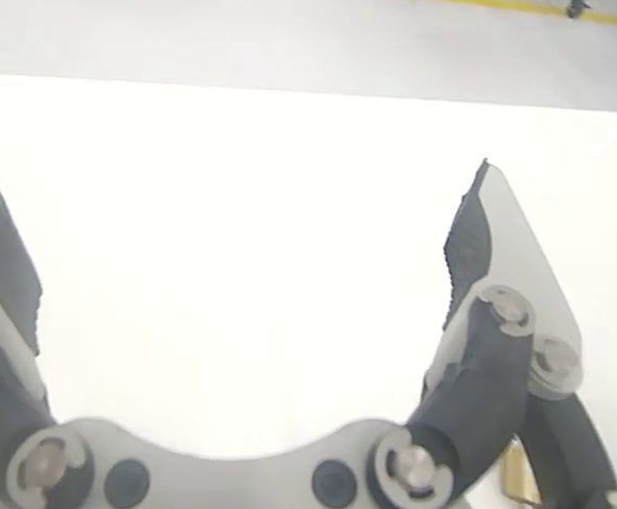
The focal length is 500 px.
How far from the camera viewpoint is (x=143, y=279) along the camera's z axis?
0.384 metres

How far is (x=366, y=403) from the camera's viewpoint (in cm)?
39.9

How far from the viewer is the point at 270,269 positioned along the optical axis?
0.427 metres

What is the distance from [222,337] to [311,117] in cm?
26.7

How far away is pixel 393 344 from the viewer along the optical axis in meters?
0.430

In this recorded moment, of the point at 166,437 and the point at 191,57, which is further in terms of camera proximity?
the point at 191,57

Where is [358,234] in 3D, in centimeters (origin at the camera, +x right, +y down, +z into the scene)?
(4.6, -1.9, 47.5)

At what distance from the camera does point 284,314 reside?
411 mm

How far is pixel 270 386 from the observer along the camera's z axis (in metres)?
0.380

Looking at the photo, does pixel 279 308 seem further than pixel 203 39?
No

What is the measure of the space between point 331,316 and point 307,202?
0.111 m

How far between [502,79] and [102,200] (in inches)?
73.96

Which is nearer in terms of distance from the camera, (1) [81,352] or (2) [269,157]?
(1) [81,352]

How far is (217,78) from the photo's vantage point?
1.476 meters

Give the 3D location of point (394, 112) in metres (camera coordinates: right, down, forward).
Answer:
(0.103, -0.166, 0.584)

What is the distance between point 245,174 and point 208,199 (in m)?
0.047

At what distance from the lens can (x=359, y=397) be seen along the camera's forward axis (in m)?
0.399

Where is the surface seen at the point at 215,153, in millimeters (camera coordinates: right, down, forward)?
(-89, -95, 467)

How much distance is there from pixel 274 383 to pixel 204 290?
0.278 ft

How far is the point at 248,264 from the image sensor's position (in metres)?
0.422

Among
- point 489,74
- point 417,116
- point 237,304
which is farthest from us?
point 489,74

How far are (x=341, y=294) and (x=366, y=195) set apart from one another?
0.115 meters

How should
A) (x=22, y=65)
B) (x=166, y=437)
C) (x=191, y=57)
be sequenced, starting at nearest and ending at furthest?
(x=166, y=437), (x=22, y=65), (x=191, y=57)
